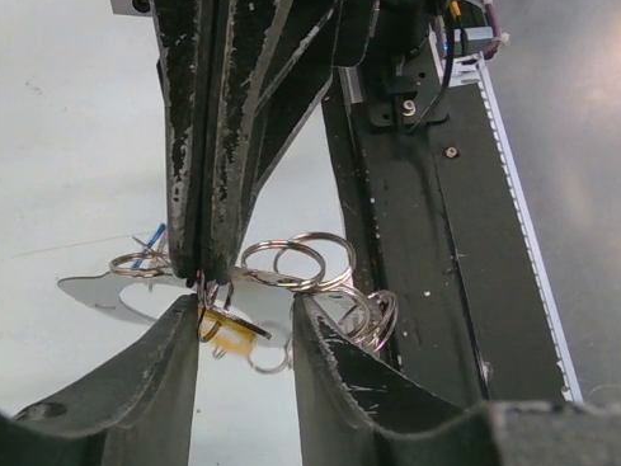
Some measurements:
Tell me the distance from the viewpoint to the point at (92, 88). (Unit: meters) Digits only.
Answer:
0.510
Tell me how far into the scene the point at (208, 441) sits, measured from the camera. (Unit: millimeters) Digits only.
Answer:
400
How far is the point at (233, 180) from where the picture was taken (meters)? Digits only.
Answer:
0.116
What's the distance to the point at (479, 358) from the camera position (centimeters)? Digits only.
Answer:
42.8
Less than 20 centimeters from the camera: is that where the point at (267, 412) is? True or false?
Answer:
False.
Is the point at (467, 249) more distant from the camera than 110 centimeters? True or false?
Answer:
False.
